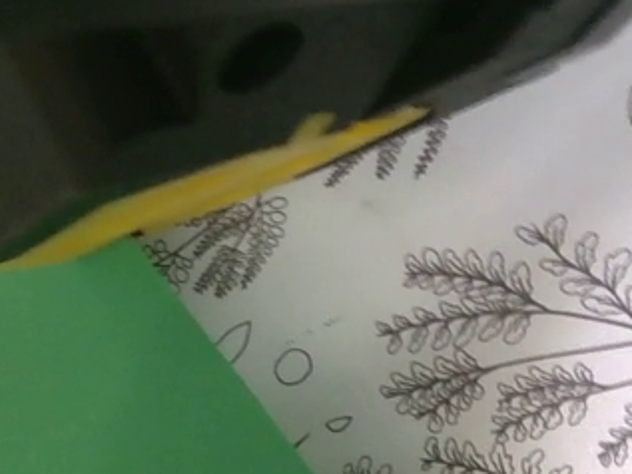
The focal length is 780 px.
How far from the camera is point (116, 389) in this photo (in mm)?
127

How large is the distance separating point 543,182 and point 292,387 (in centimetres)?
5.1

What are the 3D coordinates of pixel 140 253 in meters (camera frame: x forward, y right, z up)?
(0.126, -0.029, -0.003)

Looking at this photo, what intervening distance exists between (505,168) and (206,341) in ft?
0.178

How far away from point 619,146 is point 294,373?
61mm

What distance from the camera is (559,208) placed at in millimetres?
122

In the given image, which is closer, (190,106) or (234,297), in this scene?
(190,106)

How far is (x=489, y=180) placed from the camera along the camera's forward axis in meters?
0.123

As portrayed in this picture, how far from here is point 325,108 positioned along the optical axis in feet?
0.214

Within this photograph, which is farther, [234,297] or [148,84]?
[234,297]

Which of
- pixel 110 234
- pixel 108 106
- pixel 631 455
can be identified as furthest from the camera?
pixel 631 455

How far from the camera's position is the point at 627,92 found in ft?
0.399

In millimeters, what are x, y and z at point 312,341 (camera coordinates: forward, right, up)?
(126, -1, -17)

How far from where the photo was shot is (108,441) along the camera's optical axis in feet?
0.417

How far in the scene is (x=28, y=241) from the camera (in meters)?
0.071

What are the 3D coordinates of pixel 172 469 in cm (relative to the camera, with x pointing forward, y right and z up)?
(12.6, -2.4, -3.9)

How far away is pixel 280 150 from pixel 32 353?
0.263 feet

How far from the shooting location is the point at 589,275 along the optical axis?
4.78 inches

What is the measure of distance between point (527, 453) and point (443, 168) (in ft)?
0.153

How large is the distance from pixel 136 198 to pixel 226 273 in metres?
0.060

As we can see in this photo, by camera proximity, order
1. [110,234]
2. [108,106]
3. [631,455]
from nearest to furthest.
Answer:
[108,106], [110,234], [631,455]

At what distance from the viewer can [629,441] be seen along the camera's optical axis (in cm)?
12.0

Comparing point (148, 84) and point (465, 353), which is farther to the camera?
point (465, 353)
